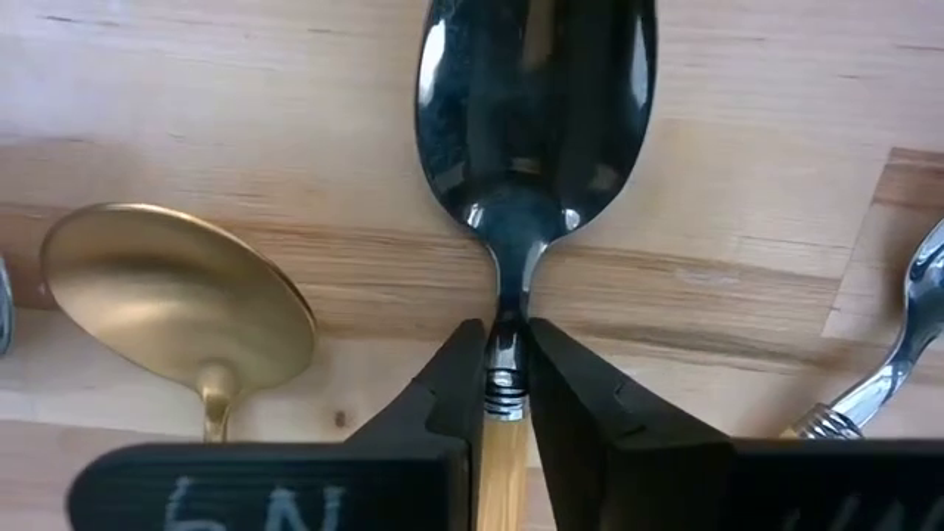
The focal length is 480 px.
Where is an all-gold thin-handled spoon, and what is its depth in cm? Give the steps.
Pixel: (182, 319)
Edges: (80, 209), (276, 384)
Span in the image = sqrt((276 - 80)**2 + (384 - 209)**2) = 263 px
Actual span ~ 4.9 cm
Depth = focal length * actual span / span in the image = 480 * 4.9 / 263 = 8.9 cm
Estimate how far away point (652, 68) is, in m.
0.09
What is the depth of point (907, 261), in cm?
10.3
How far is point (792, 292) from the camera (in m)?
0.10
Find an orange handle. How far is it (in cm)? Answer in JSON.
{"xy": [502, 480], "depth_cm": 11.4}
